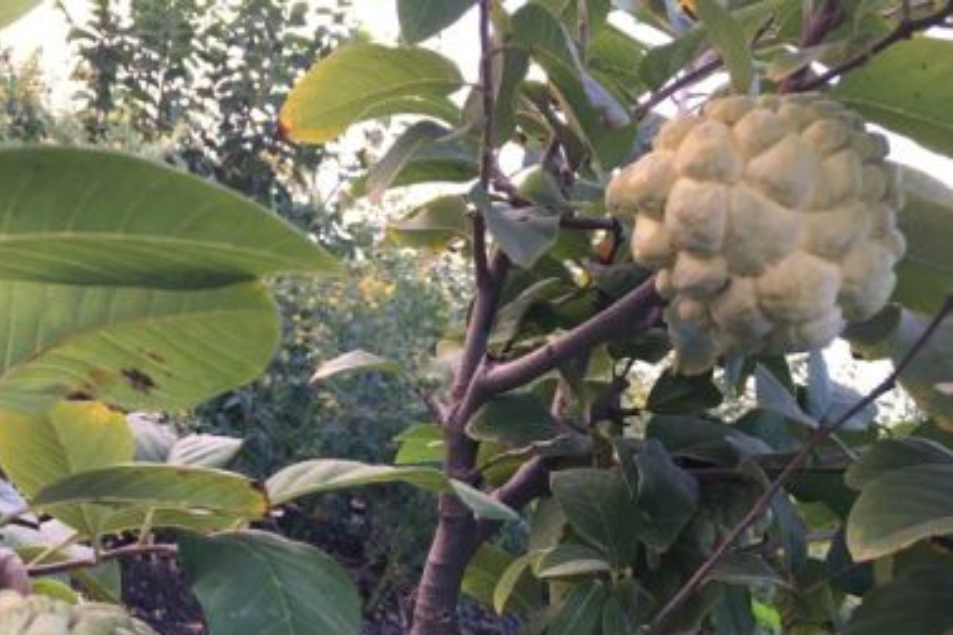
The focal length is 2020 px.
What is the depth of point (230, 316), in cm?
59.2
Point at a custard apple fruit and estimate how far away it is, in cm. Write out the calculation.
Pixel: (762, 225)
Endpoints: (634, 255), (898, 192)
Apparent size = sqrt((898 - 634)^2 + (255 - 192)^2) = 271 px
True size: about 8.6 cm
Distance = focal length * true size / apparent size = 2020 * 8.6 / 271 = 64.1 cm
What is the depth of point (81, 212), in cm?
53.3
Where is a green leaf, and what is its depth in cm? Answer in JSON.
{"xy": [89, 223], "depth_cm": 53.5}
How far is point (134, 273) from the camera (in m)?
0.553
